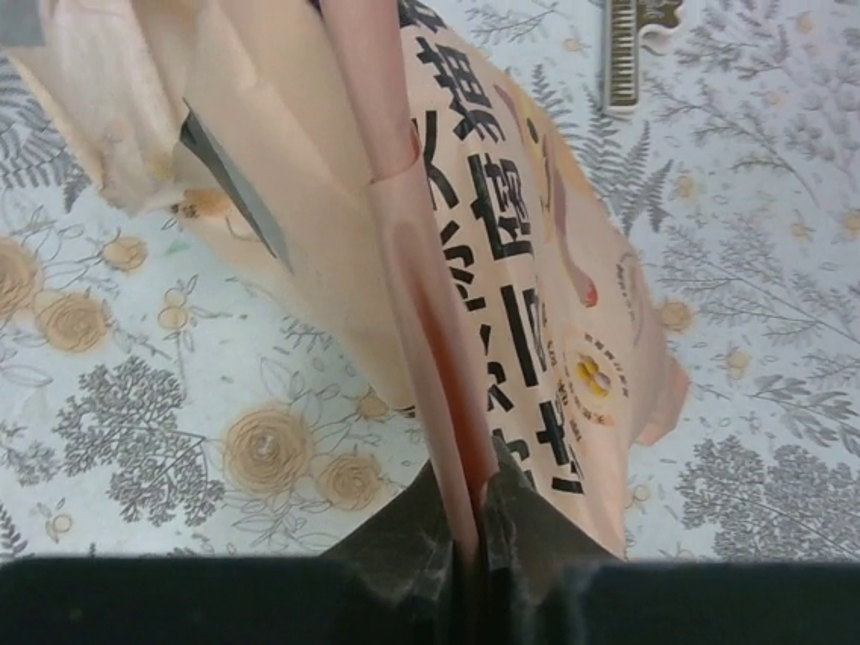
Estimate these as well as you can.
The remaining forward travel before the fingers are even with the peach litter bag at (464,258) is 4 centimeters.
